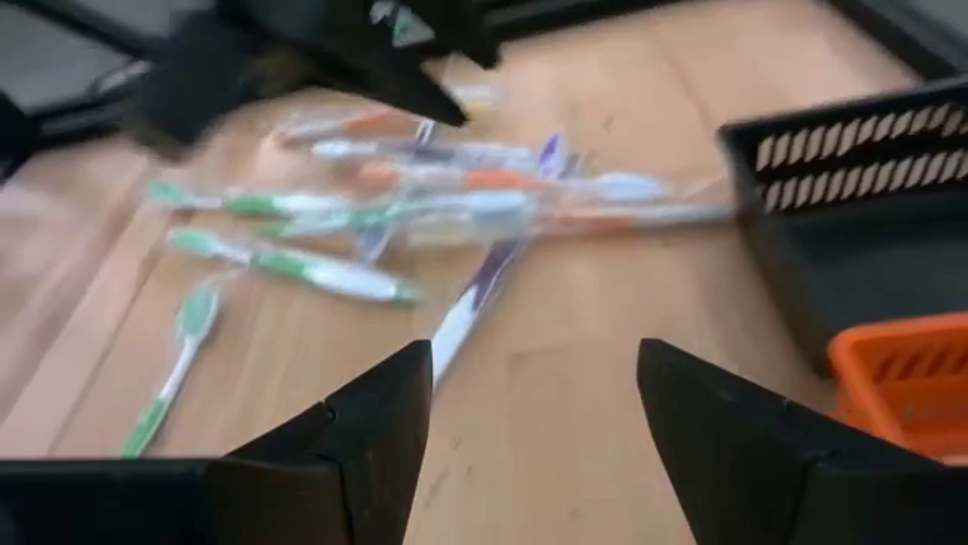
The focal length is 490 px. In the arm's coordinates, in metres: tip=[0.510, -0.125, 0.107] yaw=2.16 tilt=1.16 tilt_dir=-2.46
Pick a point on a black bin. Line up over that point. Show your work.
Black bin: pixel (852, 167)
Going straight down, the gripper lands at: (572, 513)
Error right in the picture ≈ 0.144 m
Error up in the picture ≈ 0.124 m
Picture right, in the arm's axes = (cos(yaw), sin(yaw)) = (cos(2.16), sin(2.16)) = (-0.556, 0.831)
Picture up, in the arm's axes = (-sin(yaw), cos(yaw)) = (-0.831, -0.556)
Move = error right × picture right + error up × picture up = 0.144 × (-0.556, 0.831) + 0.124 × (-0.831, -0.556) = (-0.183, 0.051) m
New position = tip + move = (0.510, -0.125) + (-0.183, 0.051) = (0.327, -0.074) m
Length of the move = √((-0.183)² + 0.051²) = 0.190 m
Lined up to begin with (within 0.02 m)? 0.190 ≥ 0.02, so no
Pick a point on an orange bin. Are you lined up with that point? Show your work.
Orange bin: pixel (899, 361)
Going straight down, the gripper lands at: (572, 513)
Error right in the picture ≈ 0.100 m
Error up in the picture ≈ 0.017 m
Picture right, in the arm's axes = (cos(yaw), sin(yaw)) = (cos(2.16), sin(2.16)) = (-0.556, 0.831)
Picture up, in the arm's axes = (-sin(yaw), cos(yaw)) = (-0.831, -0.556)
Move = error right × picture right + error up × picture up = 0.100 × (-0.556, 0.831) + 0.017 × (-0.831, -0.556) = (-0.070, 0.074) m
New position = tip + move = (0.510, -0.125) + (-0.070, 0.074) = (0.440, -0.051) m
Length of the move = √((-0.070)² + 0.074²) = 0.102 m
Lined up (within 0.02 m)? 0.102 ≥ 0.02, so no
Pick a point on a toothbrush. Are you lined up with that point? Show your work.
Toothbrush: pixel (200, 308)
Going straight down, the gripper lands at: (572, 513)
Error right in the picture ≈ -0.199 m
Error up in the picture ≈ 0.122 m
Picture right, in the arm's axes = (cos(yaw), sin(yaw)) = (cos(2.16), sin(2.16)) = (-0.556, 0.831)
Picture up, in the arm's axes = (-sin(yaw), cos(yaw)) = (-0.831, -0.556)
Move = error right × picture right + error up × picture up = -0.199 × (-0.556, 0.831) + 0.122 × (-0.831, -0.556) = (0.009, -0.233) m
New position = tip + move = (0.510, -0.125) + (0.009, -0.233) = (0.519, -0.358) m
Length of the move = √(0.009² + (-0.233)²) = 0.233 m
Lined up (within 0.02 m)? 0.233 ≥ 0.02, so no
